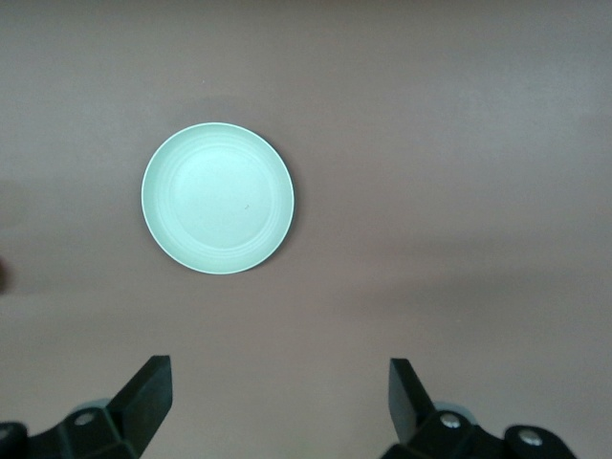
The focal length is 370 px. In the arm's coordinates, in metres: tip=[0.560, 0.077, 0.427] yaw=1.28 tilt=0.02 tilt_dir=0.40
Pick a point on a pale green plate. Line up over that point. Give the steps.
Pale green plate: pixel (217, 188)
Going straight down, the gripper lands at: (295, 232)
Offset right in the image ≈ -0.118 m
Offset up in the image ≈ 0.071 m
Image right, in the arm's axes = (cos(yaw), sin(yaw)) = (cos(1.28), sin(1.28)) = (0.287, 0.958)
Image up, in the arm's axes = (-sin(yaw), cos(yaw)) = (-0.958, 0.287)
Move = offset right · image right + offset up · image up = -0.118 · (0.287, 0.958) + 0.071 · (-0.958, 0.287) = (-0.102, -0.093) m
Target = tip + move = (0.560, 0.077) + (-0.102, -0.093) = (0.458, -0.016) m
Distance to move = √((-0.102)² + (-0.093)²) = 0.138 m
Lined up to begin with (within 0.02 m)? 0.138 ≥ 0.02, so no
